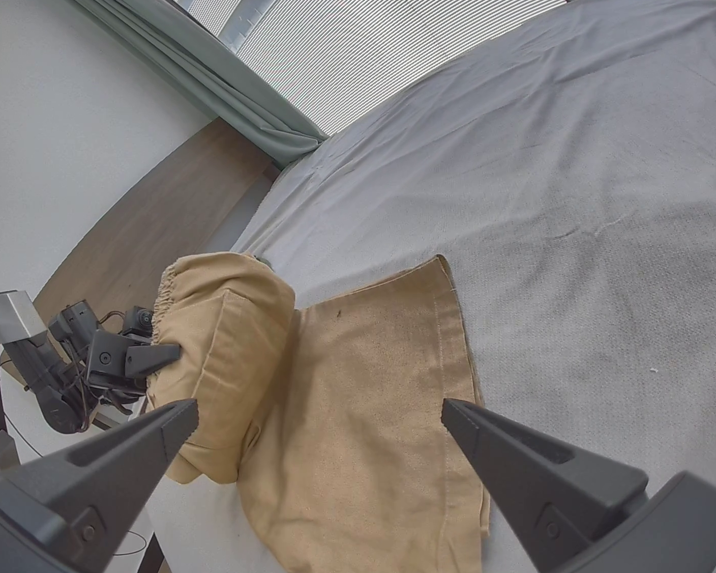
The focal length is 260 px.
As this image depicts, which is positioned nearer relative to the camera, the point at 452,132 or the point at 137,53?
the point at 452,132

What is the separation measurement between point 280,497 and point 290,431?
2.68 inches

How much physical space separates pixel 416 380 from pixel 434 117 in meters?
0.541

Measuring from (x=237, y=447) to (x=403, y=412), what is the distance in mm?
167

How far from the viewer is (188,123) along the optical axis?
1006 mm

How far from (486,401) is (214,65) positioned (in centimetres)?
148.0

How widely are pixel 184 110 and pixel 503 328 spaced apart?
5.172 ft

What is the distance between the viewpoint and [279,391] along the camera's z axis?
296 mm

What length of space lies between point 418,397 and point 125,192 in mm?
1222

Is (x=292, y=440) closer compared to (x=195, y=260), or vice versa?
(x=195, y=260)

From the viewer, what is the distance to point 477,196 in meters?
0.281

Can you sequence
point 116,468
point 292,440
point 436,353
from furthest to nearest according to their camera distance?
1. point 292,440
2. point 436,353
3. point 116,468

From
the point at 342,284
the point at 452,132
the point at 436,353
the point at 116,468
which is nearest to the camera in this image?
the point at 116,468

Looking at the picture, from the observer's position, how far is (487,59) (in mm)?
541

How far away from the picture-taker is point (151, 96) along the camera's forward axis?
86.8cm

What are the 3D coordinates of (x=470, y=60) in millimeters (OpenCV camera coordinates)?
(367, -665, 616)

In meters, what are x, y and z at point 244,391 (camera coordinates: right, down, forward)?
(-0.096, 0.093, 0.208)

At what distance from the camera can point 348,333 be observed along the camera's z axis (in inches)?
11.24

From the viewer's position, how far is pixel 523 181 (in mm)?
247

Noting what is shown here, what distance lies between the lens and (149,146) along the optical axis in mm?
859

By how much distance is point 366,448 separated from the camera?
19.5cm

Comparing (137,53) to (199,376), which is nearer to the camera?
(199,376)

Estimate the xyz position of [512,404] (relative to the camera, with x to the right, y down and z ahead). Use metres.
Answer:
(0.100, 0.075, 0.152)
